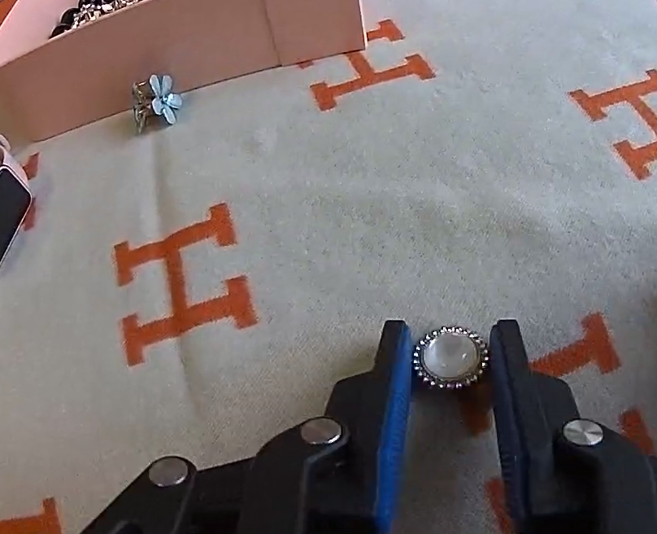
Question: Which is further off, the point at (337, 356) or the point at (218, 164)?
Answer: the point at (218, 164)

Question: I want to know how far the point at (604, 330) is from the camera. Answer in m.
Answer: 0.121 m

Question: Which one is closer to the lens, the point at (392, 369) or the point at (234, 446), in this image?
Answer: the point at (392, 369)

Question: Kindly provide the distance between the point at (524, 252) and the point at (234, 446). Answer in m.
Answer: 0.098 m

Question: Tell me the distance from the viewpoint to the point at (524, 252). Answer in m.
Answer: 0.136 m

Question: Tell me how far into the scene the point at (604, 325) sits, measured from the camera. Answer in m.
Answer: 0.121 m

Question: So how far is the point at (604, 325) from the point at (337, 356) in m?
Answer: 0.074 m

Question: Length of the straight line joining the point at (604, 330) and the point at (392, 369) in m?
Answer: 0.064 m

